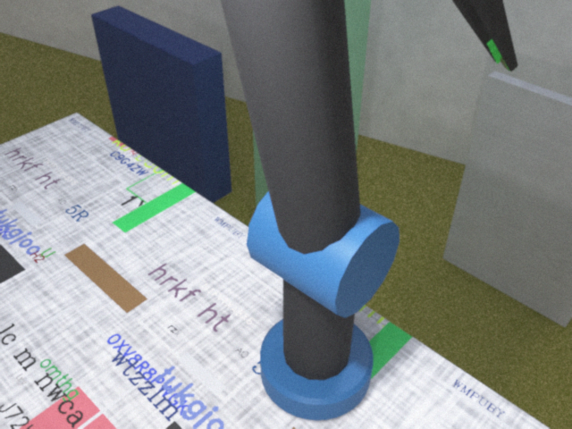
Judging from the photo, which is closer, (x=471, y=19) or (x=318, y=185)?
(x=318, y=185)

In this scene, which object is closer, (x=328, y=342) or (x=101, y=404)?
(x=328, y=342)

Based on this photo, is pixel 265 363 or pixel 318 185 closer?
pixel 318 185

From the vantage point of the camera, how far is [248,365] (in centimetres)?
61.2

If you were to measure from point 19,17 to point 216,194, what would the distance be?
76.96 inches

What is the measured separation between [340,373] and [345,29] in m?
0.35

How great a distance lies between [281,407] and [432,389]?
0.15 meters

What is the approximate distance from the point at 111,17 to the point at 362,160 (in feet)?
3.75

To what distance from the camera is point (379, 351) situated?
2.052 feet

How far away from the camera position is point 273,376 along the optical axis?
0.56 metres

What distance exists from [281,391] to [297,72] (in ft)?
1.11

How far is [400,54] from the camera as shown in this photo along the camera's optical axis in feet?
7.66

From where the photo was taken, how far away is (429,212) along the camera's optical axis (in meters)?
2.24

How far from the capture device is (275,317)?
66.1 cm

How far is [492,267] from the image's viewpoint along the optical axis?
1906 millimetres

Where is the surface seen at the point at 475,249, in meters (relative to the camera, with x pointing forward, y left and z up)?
(1.920, -0.623, -0.116)

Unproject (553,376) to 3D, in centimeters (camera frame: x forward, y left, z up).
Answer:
(168.6, -77.0, -46.7)

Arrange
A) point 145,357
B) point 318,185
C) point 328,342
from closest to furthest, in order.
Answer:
point 318,185 < point 328,342 < point 145,357

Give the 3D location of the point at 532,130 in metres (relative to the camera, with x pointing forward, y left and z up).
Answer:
(1.579, -0.664, 0.225)

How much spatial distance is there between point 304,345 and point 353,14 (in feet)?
4.14

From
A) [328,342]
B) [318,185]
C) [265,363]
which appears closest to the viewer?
[318,185]

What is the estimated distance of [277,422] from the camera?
56.3 centimetres

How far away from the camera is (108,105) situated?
285.2 cm
